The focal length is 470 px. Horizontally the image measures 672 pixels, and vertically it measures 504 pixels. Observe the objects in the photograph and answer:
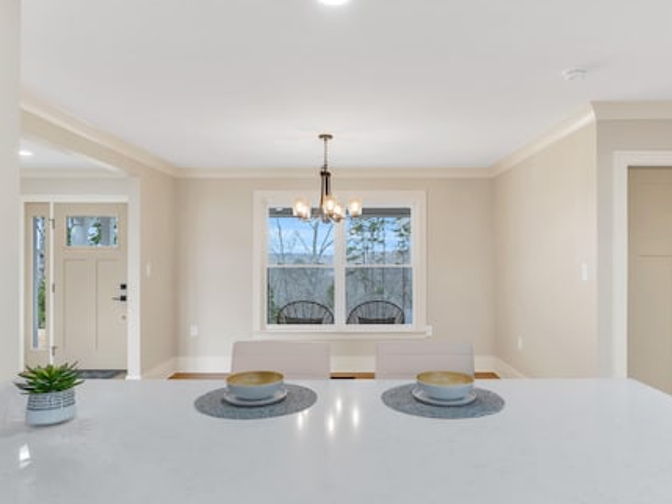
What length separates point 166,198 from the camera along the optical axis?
518 centimetres

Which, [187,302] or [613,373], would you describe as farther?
[187,302]

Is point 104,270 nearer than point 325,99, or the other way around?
point 325,99

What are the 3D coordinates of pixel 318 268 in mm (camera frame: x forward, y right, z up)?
(5540, -197, -195)

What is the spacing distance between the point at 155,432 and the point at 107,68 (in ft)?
6.99

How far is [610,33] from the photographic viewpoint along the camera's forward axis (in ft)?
6.88

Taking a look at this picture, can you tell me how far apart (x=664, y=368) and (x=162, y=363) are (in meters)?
4.58

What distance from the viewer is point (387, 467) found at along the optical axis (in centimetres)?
99

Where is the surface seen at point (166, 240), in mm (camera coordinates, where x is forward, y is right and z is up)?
(5194, -1857, 130)

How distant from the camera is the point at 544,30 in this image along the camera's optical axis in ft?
6.79

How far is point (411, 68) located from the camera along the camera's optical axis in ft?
8.18

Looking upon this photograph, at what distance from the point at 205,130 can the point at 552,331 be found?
3273 millimetres

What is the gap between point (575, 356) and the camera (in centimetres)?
337

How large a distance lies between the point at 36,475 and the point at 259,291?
14.6 ft

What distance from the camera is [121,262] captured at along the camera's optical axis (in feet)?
17.6

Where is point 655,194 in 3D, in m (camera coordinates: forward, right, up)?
(3.21, 2.25, 0.40)

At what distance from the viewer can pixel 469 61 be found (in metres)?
2.40

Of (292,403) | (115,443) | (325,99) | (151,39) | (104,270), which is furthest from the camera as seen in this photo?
(104,270)

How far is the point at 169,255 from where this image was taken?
17.3 ft

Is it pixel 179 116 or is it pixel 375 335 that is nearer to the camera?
pixel 179 116

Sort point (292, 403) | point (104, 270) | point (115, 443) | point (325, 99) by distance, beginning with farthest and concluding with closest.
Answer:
1. point (104, 270)
2. point (325, 99)
3. point (292, 403)
4. point (115, 443)

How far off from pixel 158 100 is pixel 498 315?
4074 millimetres

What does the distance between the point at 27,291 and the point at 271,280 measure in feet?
8.88
